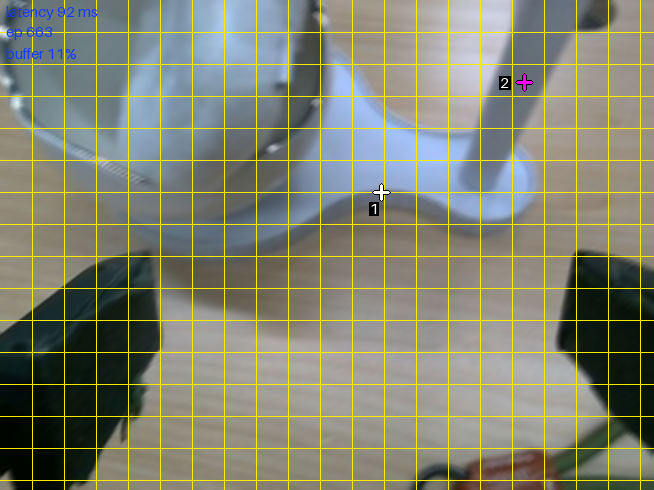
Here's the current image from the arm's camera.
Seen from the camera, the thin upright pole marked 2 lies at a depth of 17cm.
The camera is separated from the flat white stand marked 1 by 24cm.
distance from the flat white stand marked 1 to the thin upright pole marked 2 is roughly 9cm
